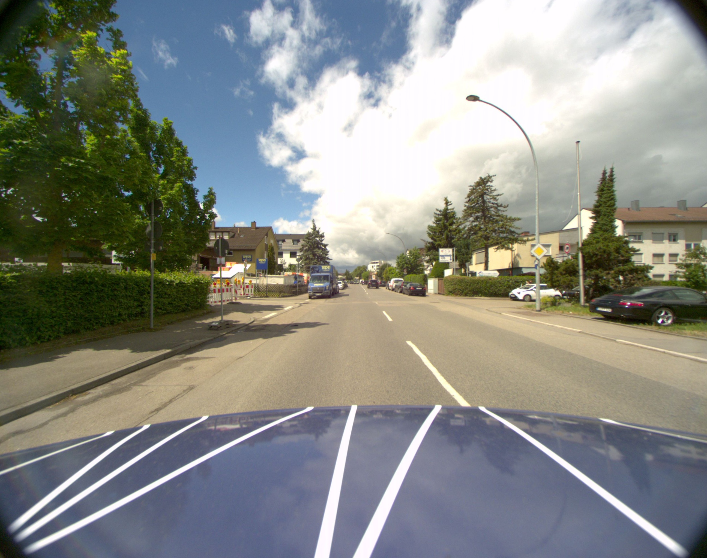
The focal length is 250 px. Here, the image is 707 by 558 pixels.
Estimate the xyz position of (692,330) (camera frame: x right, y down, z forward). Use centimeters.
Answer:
(993, 143, 729)

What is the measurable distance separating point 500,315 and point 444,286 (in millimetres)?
13396

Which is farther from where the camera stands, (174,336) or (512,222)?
(512,222)

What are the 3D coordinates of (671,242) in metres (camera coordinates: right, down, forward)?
(40.61, -5.05, 31.81)

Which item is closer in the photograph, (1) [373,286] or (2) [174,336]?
(2) [174,336]

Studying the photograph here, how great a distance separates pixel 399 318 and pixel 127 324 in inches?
361

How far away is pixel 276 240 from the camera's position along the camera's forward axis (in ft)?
155

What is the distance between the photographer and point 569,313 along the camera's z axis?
1083 cm

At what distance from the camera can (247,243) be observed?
1513 inches

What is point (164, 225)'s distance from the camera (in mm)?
10859

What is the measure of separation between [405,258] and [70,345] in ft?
134

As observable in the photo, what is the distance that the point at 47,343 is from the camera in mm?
5518

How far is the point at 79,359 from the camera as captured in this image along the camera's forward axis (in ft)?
16.7

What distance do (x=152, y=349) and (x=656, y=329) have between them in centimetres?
1429

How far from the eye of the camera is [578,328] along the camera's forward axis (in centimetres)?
843

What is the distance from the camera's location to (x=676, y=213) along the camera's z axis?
33.8 m

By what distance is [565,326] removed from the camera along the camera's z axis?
8.77 meters

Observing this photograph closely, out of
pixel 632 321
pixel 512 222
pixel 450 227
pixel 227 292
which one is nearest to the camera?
pixel 632 321

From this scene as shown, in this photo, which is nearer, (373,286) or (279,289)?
(279,289)

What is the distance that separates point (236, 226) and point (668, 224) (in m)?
62.7

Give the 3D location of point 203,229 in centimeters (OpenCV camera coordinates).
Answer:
(-760, -264, 1242)

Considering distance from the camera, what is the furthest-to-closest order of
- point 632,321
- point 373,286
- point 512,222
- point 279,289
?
point 373,286, point 512,222, point 279,289, point 632,321

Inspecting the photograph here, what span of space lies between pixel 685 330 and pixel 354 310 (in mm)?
11356
